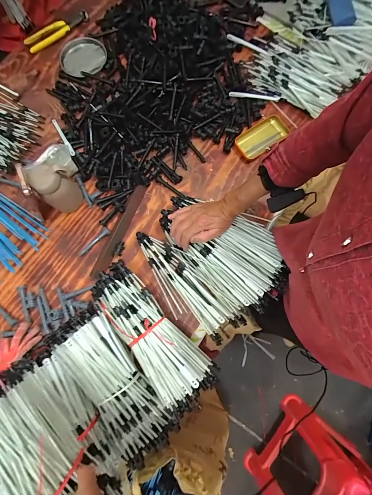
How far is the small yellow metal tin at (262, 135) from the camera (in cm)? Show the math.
Edge pixels: (239, 153), (283, 122)
Real size: about 14.9 cm
Apparent size = sqrt((283 - 239)^2 + (153 - 122)^2) = 54 px
Focal length: about 260 px
Distance from the camera = focal length * real size / apparent size = 260 * 14.9 / 54 = 71.7 cm
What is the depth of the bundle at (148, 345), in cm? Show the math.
Edge pixels: (100, 275), (197, 392)
Real size: about 32.9 cm
Apparent size = sqrt((197 - 100)^2 + (392 - 275)^2) = 152 px
Distance from the camera = focal length * real size / apparent size = 260 * 32.9 / 152 = 56.3 cm
